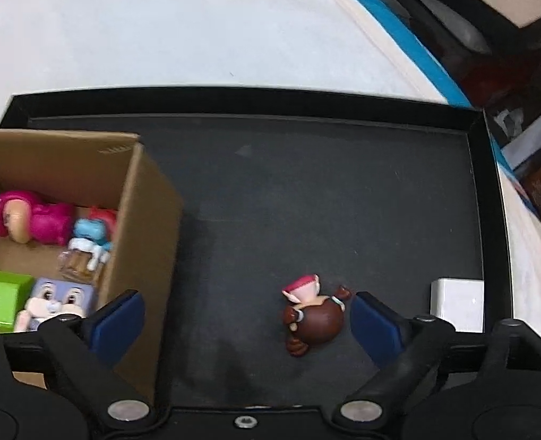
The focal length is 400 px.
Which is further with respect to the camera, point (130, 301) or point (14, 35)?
point (14, 35)

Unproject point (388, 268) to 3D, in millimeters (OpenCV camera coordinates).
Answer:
(82, 33, 265)

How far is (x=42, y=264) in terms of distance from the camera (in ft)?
0.827

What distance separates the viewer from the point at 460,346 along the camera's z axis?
86mm

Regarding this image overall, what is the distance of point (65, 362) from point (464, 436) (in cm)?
7.2

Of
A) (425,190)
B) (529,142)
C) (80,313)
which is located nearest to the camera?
(80,313)

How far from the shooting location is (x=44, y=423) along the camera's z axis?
4.7 cm

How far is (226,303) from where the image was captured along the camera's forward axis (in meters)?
0.257

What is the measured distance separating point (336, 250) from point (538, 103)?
0.678m

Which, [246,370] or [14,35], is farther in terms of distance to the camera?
[14,35]

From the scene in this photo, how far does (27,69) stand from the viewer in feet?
1.155

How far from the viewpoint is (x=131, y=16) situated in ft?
1.224

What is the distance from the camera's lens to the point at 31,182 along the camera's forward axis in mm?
240

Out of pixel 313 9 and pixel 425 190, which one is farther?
pixel 313 9

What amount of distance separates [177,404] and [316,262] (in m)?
0.132

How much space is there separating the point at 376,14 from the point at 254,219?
0.256 meters

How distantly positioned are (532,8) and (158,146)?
0.514 meters

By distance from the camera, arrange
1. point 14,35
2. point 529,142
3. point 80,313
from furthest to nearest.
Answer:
1. point 529,142
2. point 14,35
3. point 80,313

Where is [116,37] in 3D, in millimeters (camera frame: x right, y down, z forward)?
(-160, -190, 361)

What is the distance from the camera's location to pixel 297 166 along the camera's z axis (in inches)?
11.51

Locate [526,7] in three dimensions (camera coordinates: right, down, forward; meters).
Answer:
(0.353, -0.280, 0.397)

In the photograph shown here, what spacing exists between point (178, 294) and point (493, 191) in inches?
9.31

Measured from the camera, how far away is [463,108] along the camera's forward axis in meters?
0.275
